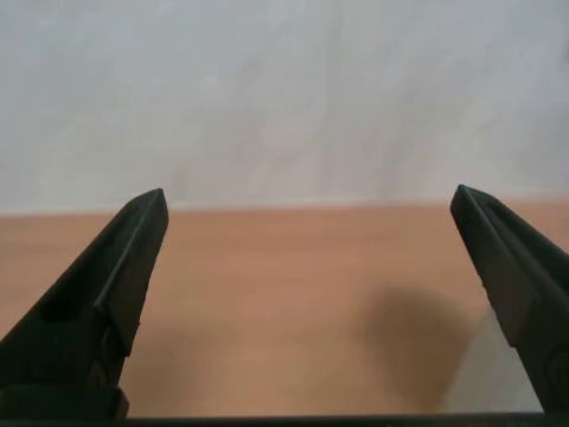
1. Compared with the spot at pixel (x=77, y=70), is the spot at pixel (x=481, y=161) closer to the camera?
no
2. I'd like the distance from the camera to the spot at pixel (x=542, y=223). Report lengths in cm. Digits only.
76.2
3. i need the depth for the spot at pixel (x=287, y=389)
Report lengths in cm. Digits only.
45.5
